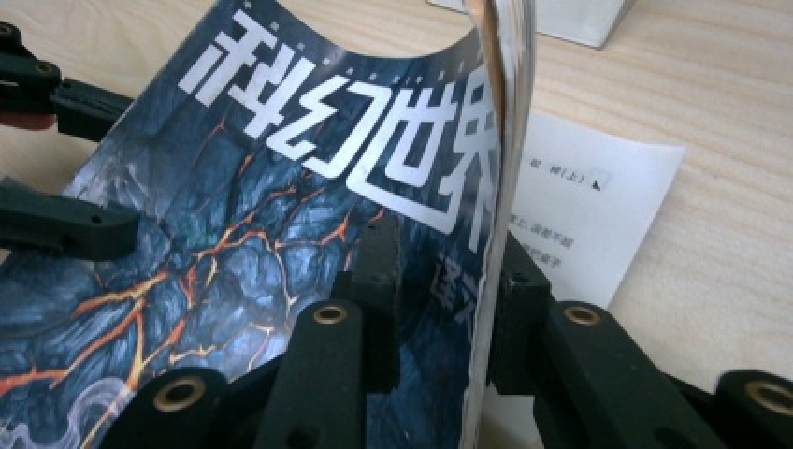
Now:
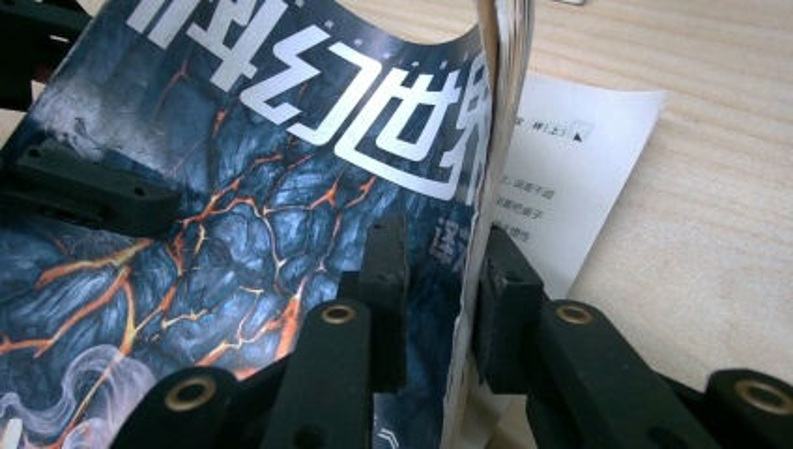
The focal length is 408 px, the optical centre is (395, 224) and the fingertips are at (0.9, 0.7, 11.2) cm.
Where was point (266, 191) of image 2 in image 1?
[278, 225]
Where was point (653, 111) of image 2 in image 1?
[673, 163]
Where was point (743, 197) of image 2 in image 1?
[763, 258]
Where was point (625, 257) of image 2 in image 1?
[644, 314]
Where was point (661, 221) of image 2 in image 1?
[680, 279]
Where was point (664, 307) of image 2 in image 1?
[682, 368]
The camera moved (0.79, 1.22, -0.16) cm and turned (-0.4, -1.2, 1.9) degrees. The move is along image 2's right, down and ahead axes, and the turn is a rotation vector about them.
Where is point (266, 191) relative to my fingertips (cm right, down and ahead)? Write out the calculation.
Same point in image 1: (278, 225)
Lens distortion: small
With the camera's turn undone = (278, 225) rotated by (0.4, 1.2, -1.9) degrees = (287, 226)
Parallax in y = 226 − 191 = 35 px
Pixels from centre = 226 − 224 = 2 px
Depth = (focal length × move down − pixels from centre × move ahead) / parallax = (408 × 1.22 − 2 × (-0.16)) / 35 = (497.76 − (-0.32)) / 35 = 498.08 / 35 = 14.2 cm
Right of the camera = (x − centre x) × depth / focal length = (266 − 395) × 14.2 / 408 = -4.5 cm
Down from the camera = (y − centre y) × depth / focal length = (191 − 224) × 14.2 / 408 = -1.1 cm
Offset = (right, down, depth) − fingertips = (-4.5, -1.1, 14.2) − (0.9, 0.7, 11.2) = (-5.4, -1.8, 3.0) cm
Would closing now pinch that exact spot? no
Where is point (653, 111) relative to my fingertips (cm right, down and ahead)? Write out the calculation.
Same point in image 1: (673, 163)
Lens distortion: small
With the camera's turn undone = (673, 163) rotated by (0.4, 1.2, -1.9) degrees = (684, 150)
Parallax in y = 150 − 111 = 39 px
Pixels from centre = 150 − 224 = -74 px
Depth = (focal length × move down − pixels from centre × move ahead) / parallax = (408 × 1.22 − (-74) × (-0.16)) / 39 = (497.76 − 11.84) / 39 = 485.92 / 39 = 12.5 cm
Right of the camera = (x − centre x) × depth / focal length = (653 − 395) × 12.5 / 408 = 7.9 cm
Down from the camera = (y − centre y) × depth / focal length = (111 − 224) × 12.5 / 408 = -3.5 cm
Offset = (right, down, depth) − fingertips = (7.9, -3.5, 12.5) − (0.9, 0.7, 11.2) = (7.0, -4.2, 1.3) cm
Would closing now pinch that exact spot? no
